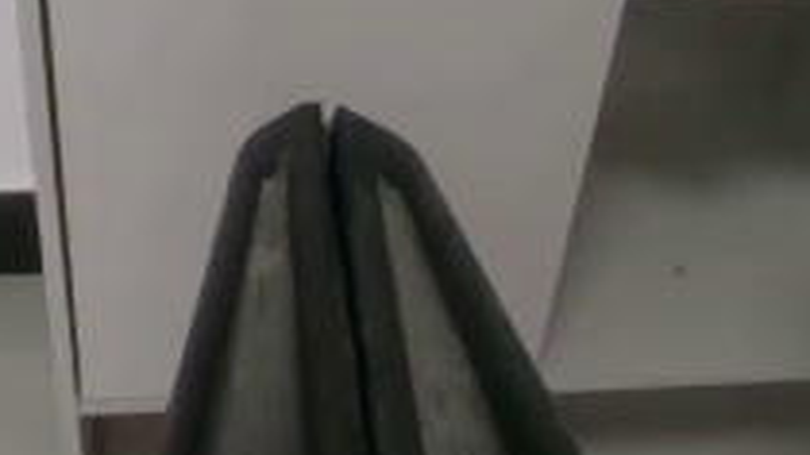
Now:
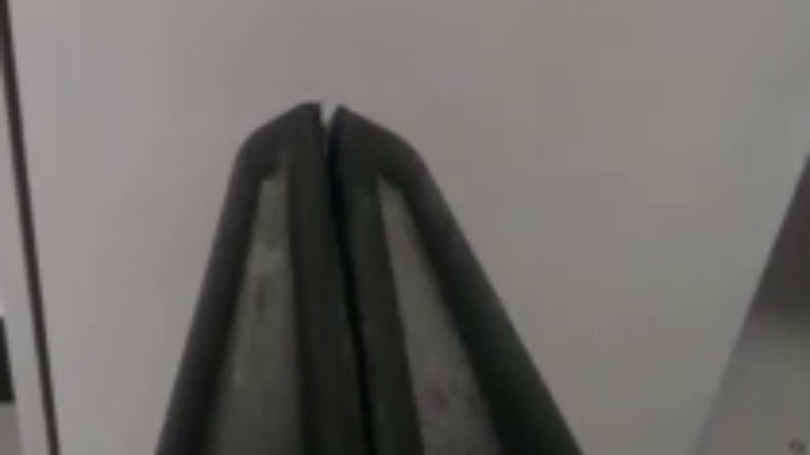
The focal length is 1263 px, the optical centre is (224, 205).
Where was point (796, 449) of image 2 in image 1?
[678, 272]
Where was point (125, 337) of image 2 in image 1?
[126, 104]
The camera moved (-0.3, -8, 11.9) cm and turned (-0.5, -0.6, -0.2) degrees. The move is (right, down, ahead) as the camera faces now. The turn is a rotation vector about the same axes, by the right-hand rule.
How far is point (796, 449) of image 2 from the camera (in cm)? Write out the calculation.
Same point in image 1: (678, 272)
Lens distortion: small
With the camera's turn undone = (678, 272) rotated by (0.5, 0.6, 0.2) degrees = (693, 263)
Parallax in y = 263 − 449 = -186 px
Pixels from centre = 263 − 205 = 58 px
Depth = (focal length × move down − pixels from centre × move ahead) / parallax = (1263 × (-8) − 58 × 11.9) / (-186) = (-10104 − 690.2) / (-186) = -10794.2 / (-186) = 58.0 cm
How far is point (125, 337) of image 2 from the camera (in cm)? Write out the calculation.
Same point in image 1: (126, 104)
Lens distortion: small
With the camera's turn undone = (126, 104) rotated by (0.5, 0.6, 0.2) degrees = (140, 93)
Parallax in y = 93 − 337 = -244 px
Pixels from centre = 93 − 205 = -112 px
Depth = (focal length × move down − pixels from centre × move ahead) / parallax = (1263 × (-8) − (-112) × 11.9) / (-244) = (-10104 − (-1332.8)) / (-244) = -8771.2 / (-244) = 35.9 cm
